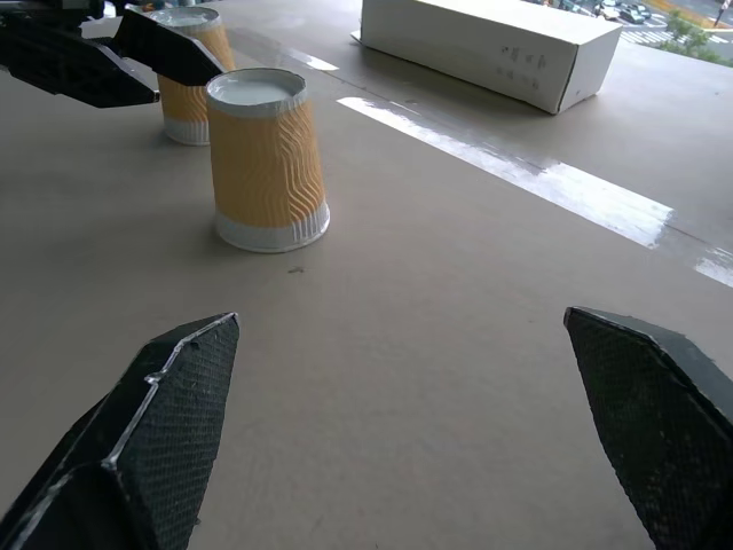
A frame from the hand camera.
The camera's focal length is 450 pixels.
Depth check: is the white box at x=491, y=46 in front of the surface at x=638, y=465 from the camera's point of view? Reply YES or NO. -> NO
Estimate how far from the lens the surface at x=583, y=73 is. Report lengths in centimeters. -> 40.5 cm
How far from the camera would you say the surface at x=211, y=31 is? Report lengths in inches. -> 12.8 in
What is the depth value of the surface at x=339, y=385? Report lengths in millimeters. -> 201 mm
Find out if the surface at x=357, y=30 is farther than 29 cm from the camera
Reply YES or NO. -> YES
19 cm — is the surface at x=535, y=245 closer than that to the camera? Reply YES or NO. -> NO
